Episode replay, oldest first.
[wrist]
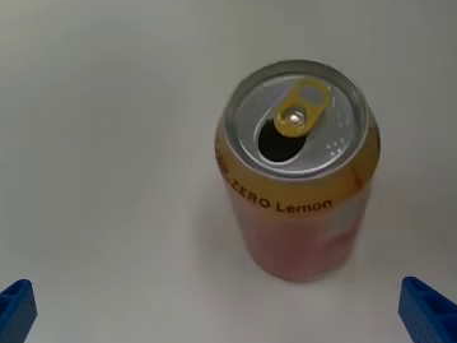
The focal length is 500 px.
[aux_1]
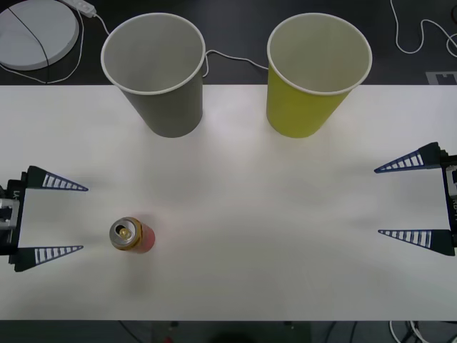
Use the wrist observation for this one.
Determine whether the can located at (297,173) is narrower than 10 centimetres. Yes
